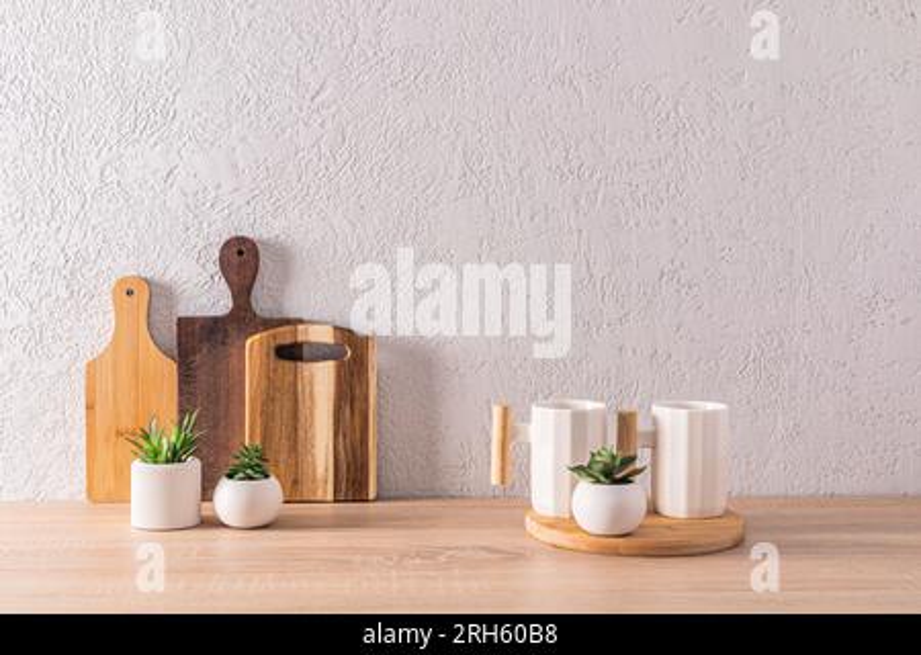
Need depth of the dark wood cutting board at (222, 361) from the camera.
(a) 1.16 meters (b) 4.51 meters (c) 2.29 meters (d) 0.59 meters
(c)

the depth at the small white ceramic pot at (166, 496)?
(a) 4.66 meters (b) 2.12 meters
(b)

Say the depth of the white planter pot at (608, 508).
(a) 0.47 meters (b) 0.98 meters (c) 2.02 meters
(c)

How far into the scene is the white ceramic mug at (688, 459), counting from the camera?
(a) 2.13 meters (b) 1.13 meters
(a)

